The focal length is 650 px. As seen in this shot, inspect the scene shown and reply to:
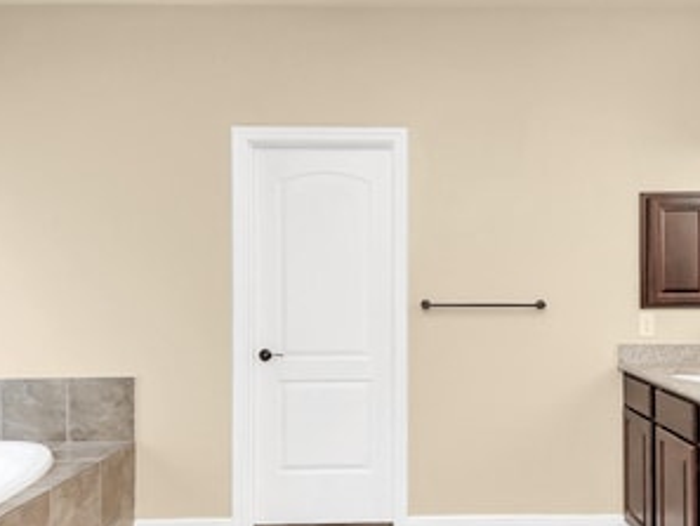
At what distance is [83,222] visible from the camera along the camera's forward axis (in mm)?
3462

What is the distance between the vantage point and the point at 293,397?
345cm

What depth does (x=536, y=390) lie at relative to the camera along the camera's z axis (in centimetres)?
318

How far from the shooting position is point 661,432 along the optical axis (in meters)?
2.62

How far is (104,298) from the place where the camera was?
3.44 metres

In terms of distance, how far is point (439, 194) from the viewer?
10.7 feet

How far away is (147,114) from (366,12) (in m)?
1.21

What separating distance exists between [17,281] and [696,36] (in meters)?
3.63

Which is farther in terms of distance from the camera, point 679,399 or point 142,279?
point 142,279

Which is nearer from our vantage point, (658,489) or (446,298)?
(658,489)

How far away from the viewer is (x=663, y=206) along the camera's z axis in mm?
3101

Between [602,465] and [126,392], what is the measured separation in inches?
95.4

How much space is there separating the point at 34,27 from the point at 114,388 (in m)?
1.83

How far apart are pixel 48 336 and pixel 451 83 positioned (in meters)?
2.38

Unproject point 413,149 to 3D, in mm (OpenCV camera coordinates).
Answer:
(341, -566, 3281)

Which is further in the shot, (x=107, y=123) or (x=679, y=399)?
(x=107, y=123)

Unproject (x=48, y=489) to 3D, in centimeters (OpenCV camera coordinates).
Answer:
(-117, 91, 275)

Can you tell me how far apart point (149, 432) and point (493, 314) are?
1.83 m

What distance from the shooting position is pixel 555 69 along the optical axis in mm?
3213

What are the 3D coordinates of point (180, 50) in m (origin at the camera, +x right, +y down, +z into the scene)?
(-0.82, -1.05, 3.43)

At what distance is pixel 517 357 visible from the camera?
3197mm
